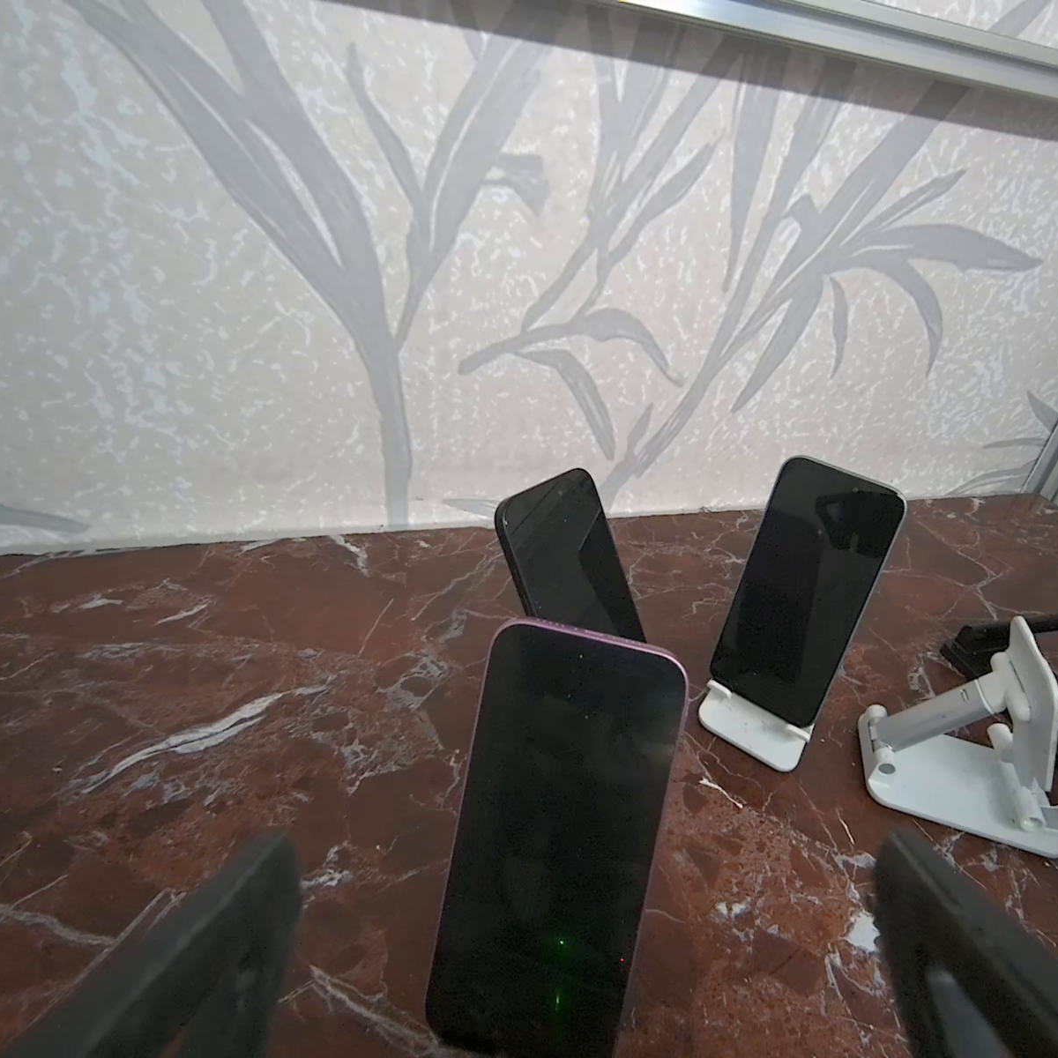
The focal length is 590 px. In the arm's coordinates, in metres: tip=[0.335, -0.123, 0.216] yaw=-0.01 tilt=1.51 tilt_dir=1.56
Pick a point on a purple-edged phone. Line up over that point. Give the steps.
Purple-edged phone: at (568, 779)
Going straight down, the gripper lands: below the picture
Offset right in the picture ≈ 0.003 m
Offset up in the picture ≈ 0.079 m
Picture right, in the arm's axes = (cos(yaw), sin(yaw)) = (cos(-0.01), sin(-0.01)) = (1.000, -0.010)
Picture up, in the arm's axes = (-sin(yaw), cos(yaw)) = (0.010, 1.000)
Move = offset right * picture right + offset up * picture up = 0.003 * (1.000, -0.010) + 0.079 * (0.010, 1.000) = (0.004, 0.079) m
Target = tip + move = (0.335, -0.123) + (0.004, 0.079) = (0.339, -0.044) m
Length of the move = sqrt(0.004^2 + 0.079^2) = 0.079 m
Lined up before moving (within 0.02 m)? 0.079 >= 0.02, so no
